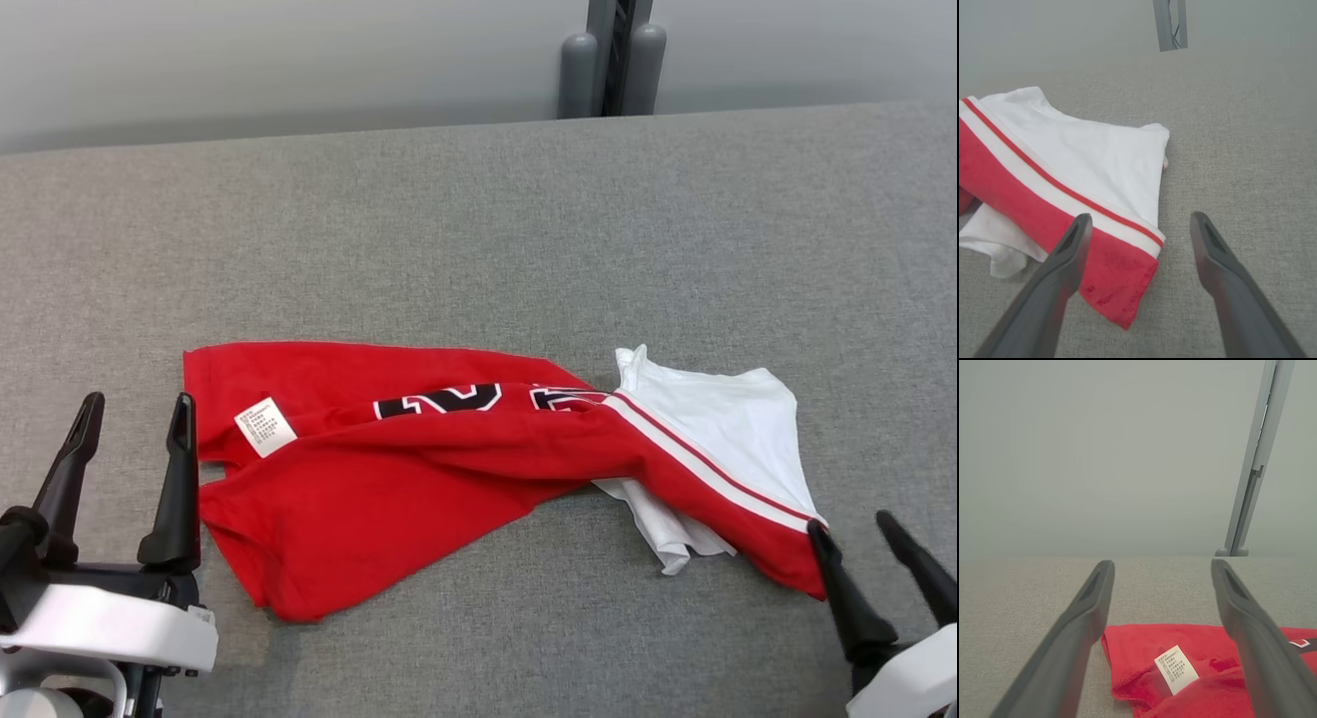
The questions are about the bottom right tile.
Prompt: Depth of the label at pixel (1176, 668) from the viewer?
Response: ~0.19 metres

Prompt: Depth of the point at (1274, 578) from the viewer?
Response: ~0.39 metres

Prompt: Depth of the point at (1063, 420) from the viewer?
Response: ~0.59 metres

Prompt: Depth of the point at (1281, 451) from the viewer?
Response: ~0.65 metres

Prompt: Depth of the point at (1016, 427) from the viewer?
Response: ~0.59 metres

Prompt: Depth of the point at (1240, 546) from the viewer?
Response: ~0.79 metres

